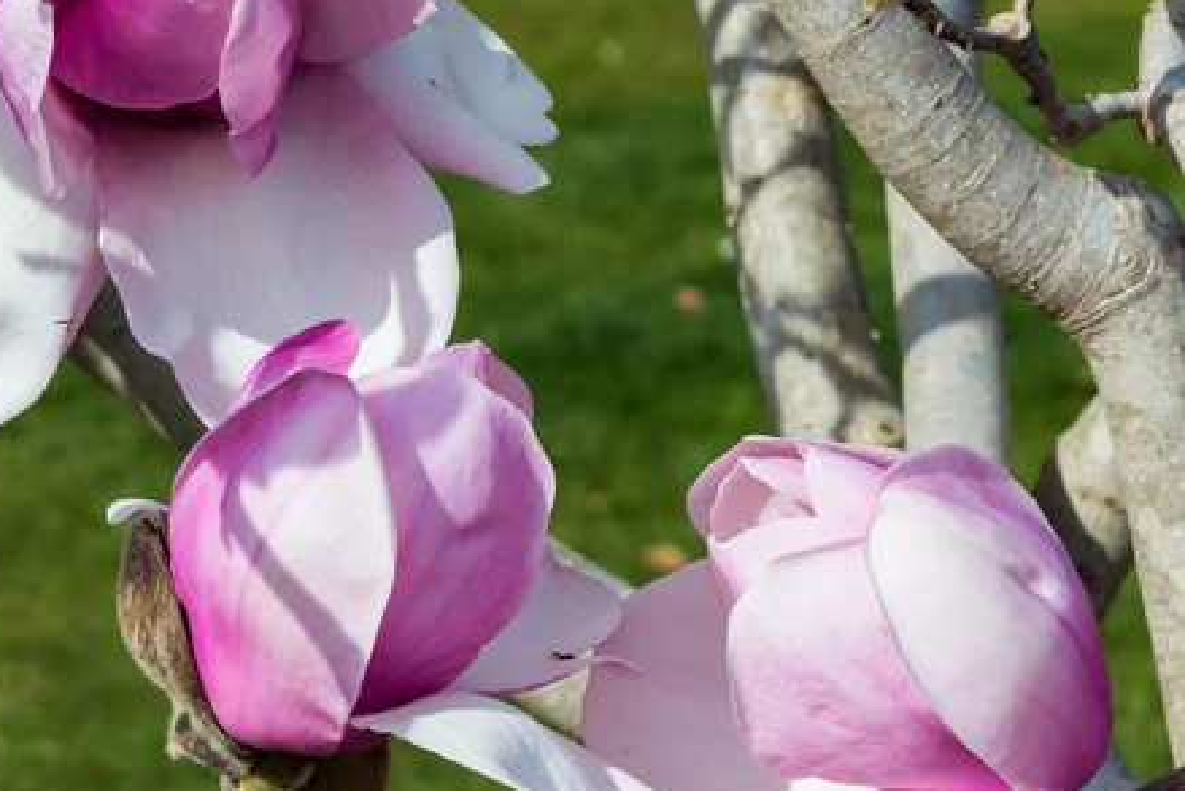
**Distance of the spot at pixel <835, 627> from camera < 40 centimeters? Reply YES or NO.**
NO

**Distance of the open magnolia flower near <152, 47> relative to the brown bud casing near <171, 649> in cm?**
approx 11.0 centimeters

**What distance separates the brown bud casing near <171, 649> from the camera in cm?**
Around 62.5 centimeters.

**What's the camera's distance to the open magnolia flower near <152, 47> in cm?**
Roughly 65.8 centimeters from the viewpoint.

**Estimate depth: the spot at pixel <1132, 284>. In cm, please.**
Estimated at 70.3 centimeters.

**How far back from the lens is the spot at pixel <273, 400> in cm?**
I'd estimate 60.8 centimeters.

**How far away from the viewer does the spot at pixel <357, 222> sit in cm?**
It's about 68.3 centimeters away.

